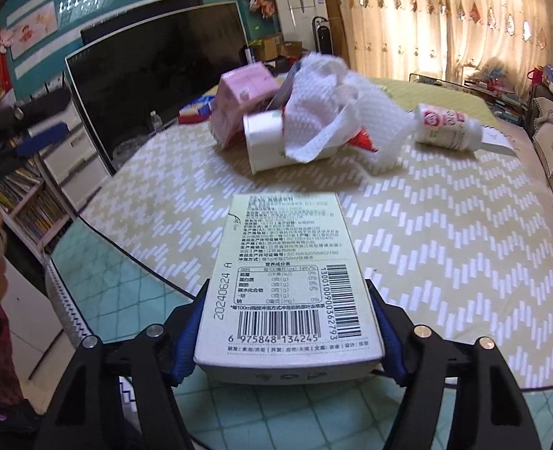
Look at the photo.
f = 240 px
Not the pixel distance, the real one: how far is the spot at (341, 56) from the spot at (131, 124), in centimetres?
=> 221.9
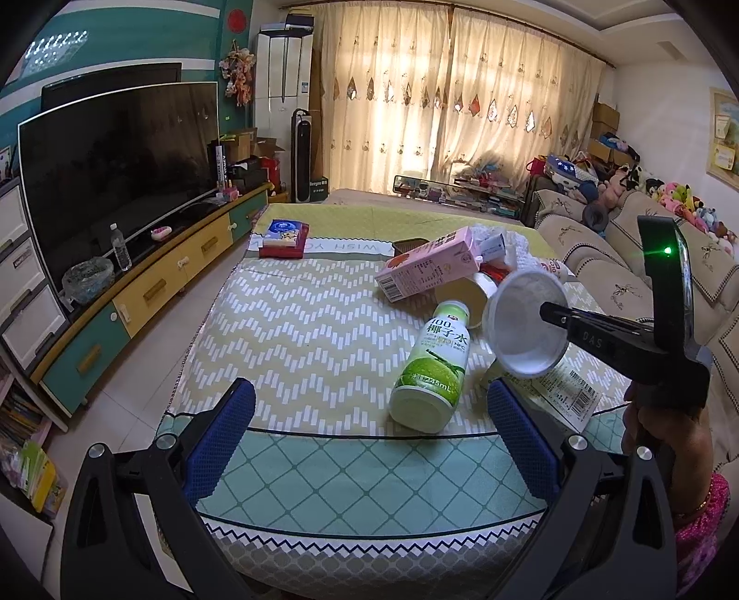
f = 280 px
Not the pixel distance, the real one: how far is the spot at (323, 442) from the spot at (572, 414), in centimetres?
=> 22.2
